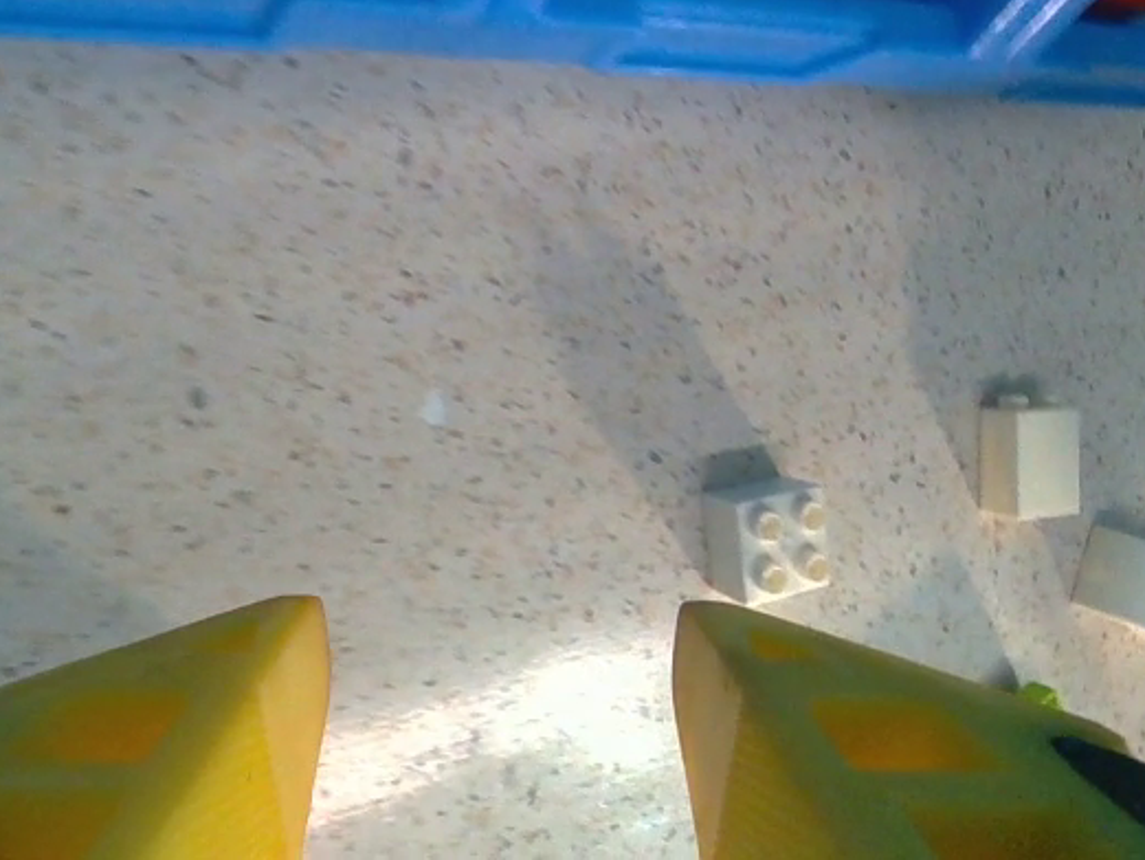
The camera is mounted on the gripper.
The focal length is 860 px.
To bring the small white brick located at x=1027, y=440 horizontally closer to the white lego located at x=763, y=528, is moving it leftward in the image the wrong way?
no

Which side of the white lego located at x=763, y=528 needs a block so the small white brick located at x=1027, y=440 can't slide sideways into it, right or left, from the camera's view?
right

